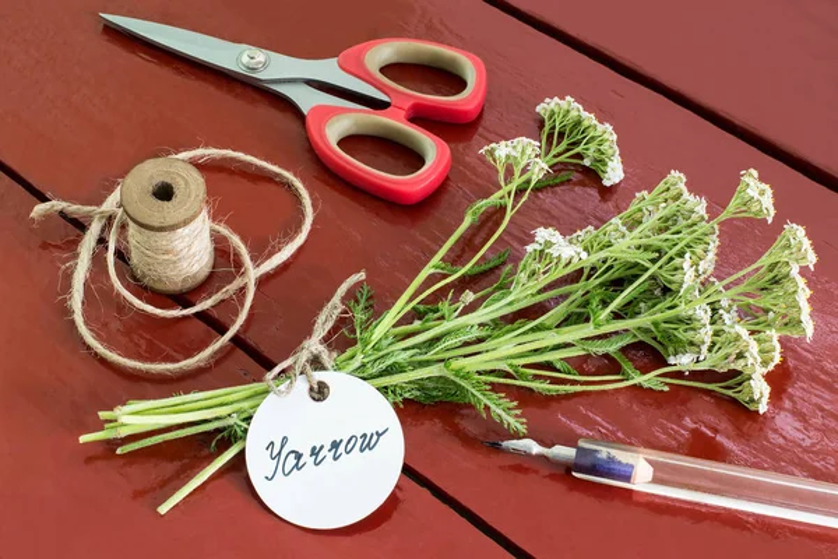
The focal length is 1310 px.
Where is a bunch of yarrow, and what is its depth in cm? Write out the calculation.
Location: (567, 299)
Edges: (81, 439), (807, 243)
Span in the image = √((807 - 81)² + (439 - 243)²) = 752 px
Real span ≈ 32.1 cm
Distance from the camera = focal length × real span / span in the image = 1310 × 32.1 / 752 = 55.9 cm
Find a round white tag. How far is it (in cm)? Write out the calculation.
Location: (326, 452)
Edges: (252, 482), (398, 422)
Span in the image = √((398 - 252)² + (482 - 422)²) = 158 px
Real span ≈ 6.5 cm
Distance from the camera = focal length × real span / span in the image = 1310 × 6.5 / 158 = 53.9 cm
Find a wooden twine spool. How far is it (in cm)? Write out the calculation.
Location: (168, 225)
Edges: (158, 158), (178, 292)
Span in the image = √((178 - 158)² + (292 - 158)²) = 135 px
Real span ≈ 5.4 cm
Distance from the camera = focal length × real span / span in the image = 1310 × 5.4 / 135 = 52.4 cm
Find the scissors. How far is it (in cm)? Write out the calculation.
Location: (340, 109)
Edges: (99, 14), (474, 118)
Span in the image = √((474 - 99)² + (118 - 14)²) = 389 px
Real span ≈ 18.9 cm
Distance from the camera = focal length × real span / span in the image = 1310 × 18.9 / 389 = 63.6 cm
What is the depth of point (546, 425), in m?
0.565
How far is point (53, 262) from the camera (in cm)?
57.8
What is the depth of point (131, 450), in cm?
53.6
